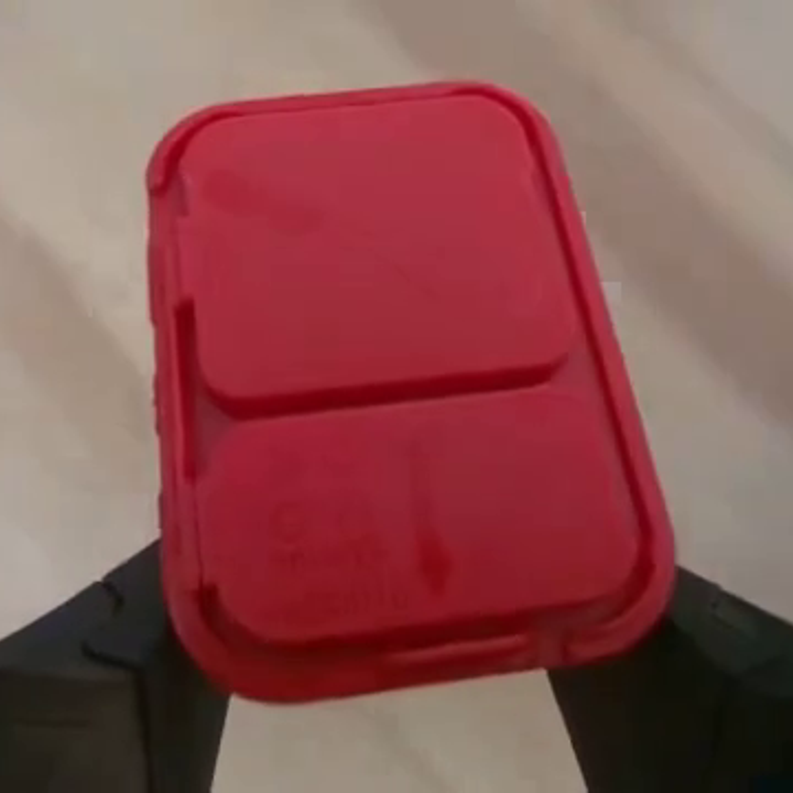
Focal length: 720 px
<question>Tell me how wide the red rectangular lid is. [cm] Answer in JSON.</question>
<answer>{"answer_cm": 4.8}</answer>
